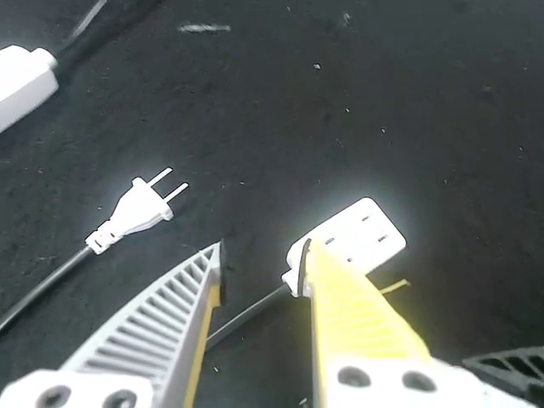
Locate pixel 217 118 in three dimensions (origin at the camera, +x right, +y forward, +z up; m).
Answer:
(-0.027, 0.231, 0.048)

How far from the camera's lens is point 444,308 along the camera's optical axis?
18.8 centimetres

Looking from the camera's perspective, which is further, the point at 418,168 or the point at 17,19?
the point at 17,19

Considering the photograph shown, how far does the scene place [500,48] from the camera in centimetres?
28.6

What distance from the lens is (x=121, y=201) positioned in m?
0.189

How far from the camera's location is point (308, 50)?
0.267 metres

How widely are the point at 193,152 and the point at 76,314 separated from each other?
0.100 metres

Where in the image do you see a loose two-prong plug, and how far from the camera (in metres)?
[137, 208], 0.186 metres

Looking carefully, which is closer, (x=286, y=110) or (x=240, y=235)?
(x=240, y=235)

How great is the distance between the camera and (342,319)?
0.089m

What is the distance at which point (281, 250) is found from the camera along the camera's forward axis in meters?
0.195

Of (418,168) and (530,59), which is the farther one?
(530,59)

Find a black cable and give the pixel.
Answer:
(246, 315)

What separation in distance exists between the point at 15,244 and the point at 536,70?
0.348m

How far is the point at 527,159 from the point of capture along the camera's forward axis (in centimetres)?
23.6

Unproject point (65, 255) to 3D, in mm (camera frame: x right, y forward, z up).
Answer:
(-93, 183, -27)

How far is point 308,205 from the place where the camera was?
8.22 inches

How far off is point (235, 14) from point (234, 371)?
0.236 meters

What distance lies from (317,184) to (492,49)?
185 millimetres
